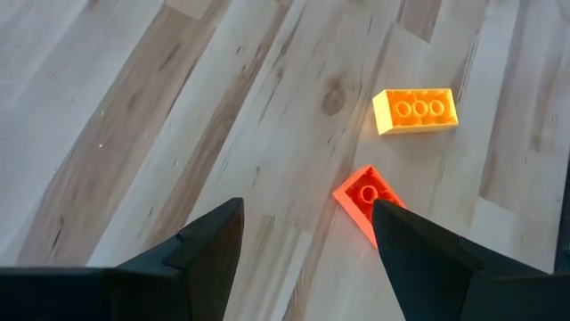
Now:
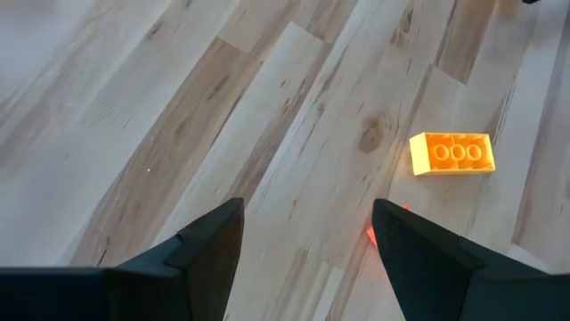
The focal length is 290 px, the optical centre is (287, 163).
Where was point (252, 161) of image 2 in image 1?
[211, 130]
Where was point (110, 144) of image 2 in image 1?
[57, 121]
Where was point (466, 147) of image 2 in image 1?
[428, 103]
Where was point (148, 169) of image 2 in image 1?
[100, 145]
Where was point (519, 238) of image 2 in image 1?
[486, 191]
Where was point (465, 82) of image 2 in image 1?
[428, 40]
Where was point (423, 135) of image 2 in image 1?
[384, 92]
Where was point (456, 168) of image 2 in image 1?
[419, 124]
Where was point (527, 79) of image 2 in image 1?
[490, 34]
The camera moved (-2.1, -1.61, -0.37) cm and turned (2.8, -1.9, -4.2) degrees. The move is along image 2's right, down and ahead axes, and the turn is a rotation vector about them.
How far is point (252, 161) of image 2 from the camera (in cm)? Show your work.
Same point in image 1: (211, 130)
Lens distortion: small
Without the rotation = (211, 130) rotated by (-2.8, 1.9, 4.2) degrees = (224, 139)
Parallax in x = 224 - 252 = -28 px
Pixels from centre = 224 - 287 = -63 px
Depth = (focal length * move right - pixels from centre * move ahead) / parallax = (290 * (-2.1) - (-63) * (-0.37)) / (-28) = (-609 - 23.31) / (-28) = -632.31 / (-28) = 22.6 cm
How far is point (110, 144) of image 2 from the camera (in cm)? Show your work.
Same point in image 1: (57, 121)
Lens distortion: small
Without the rotation = (57, 121) rotated by (-2.8, 1.9, 4.2) degrees = (77, 120)
Parallax in x = 77 - 110 = -33 px
Pixels from centre = 77 - 287 = -210 px
Depth = (focal length * move right - pixels from centre * move ahead) / parallax = (290 * (-2.1) - (-210) * (-0.37)) / (-33) = (-609 - 77.7) / (-33) = -686.7 / (-33) = 20.8 cm
